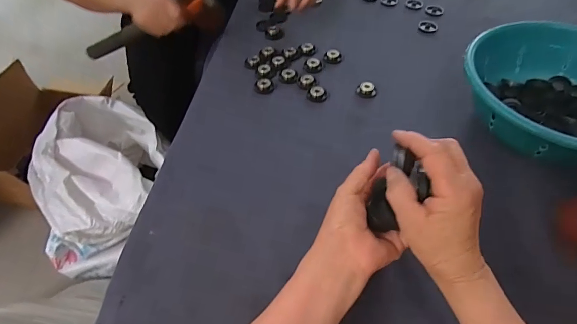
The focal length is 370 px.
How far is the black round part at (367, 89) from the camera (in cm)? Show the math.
Opposite edges: (356, 90), (376, 90)
Real size ≈ 3.3 cm
Apparent size = 376 − 356 = 20 px
Distance from the camera = focal length × real size / apparent size = 370 × 3.3 / 20 = 61.0 cm
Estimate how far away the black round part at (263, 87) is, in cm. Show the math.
Opposite edges: (254, 85), (274, 85)
Real size ≈ 3.2 cm
Apparent size = 274 − 254 = 20 px
Distance from the camera = focal length × real size / apparent size = 370 × 3.2 / 20 = 59.2 cm
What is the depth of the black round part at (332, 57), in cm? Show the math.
Opposite edges: (323, 56), (342, 56)
Real size ≈ 3.2 cm
Apparent size = 342 − 323 = 19 px
Distance from the camera = focal length × real size / apparent size = 370 × 3.2 / 19 = 62.3 cm
